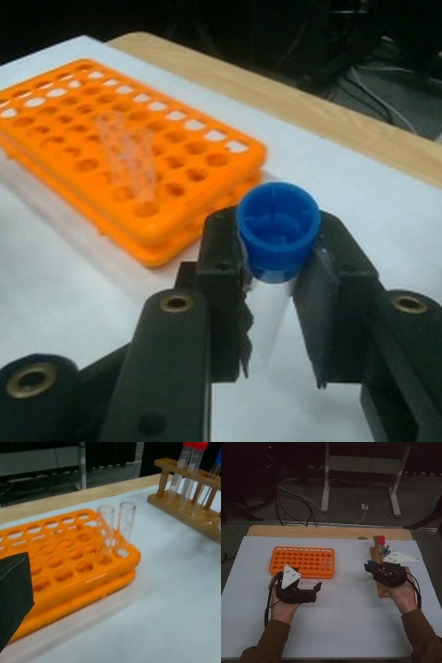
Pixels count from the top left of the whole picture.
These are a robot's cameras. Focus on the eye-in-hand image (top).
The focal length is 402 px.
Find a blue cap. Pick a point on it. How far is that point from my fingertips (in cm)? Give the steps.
Where the fingertips would meet: at (261, 243), depth ≈ 11.2 cm
Blue cap: at (277, 229), depth ≈ 9.0 cm
Forward = object depth - fingertip depth = 9.0 - 11.2 = -2.2 cm
Right of the fingertips ≈ 0.2 cm
Down from the fingertips ≈ -0.5 cm
Distance = √(forward² + right² + down²) = √((-2.2)² + 0.2² + (-0.5)²) = 2.3 cm
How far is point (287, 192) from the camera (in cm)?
8.5
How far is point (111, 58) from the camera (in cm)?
52.3
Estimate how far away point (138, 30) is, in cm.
145.6
